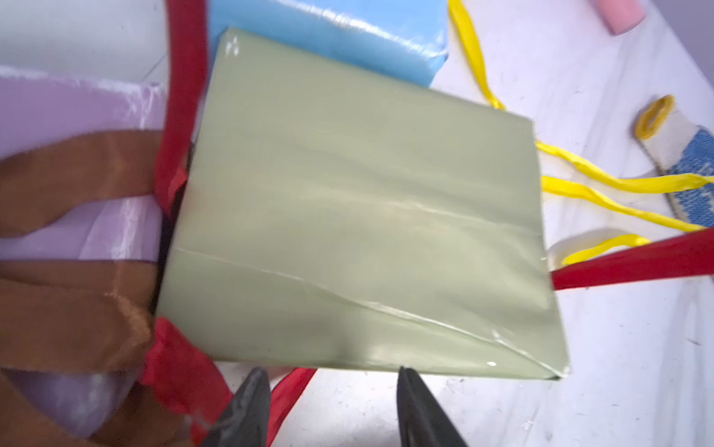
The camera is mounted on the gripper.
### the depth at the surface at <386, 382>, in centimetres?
18.6 centimetres.

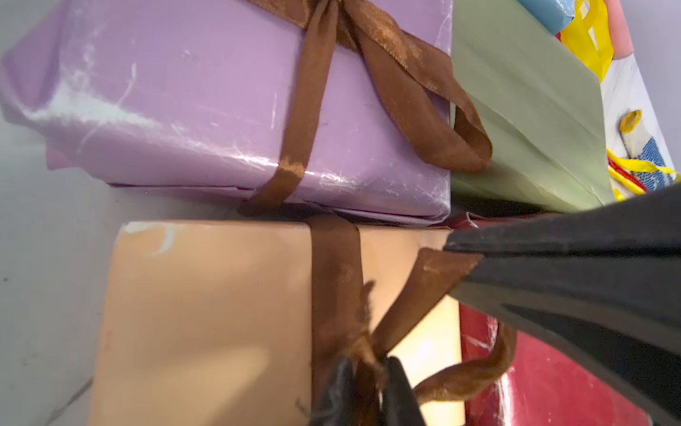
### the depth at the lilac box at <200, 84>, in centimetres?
9.6 centimetres.

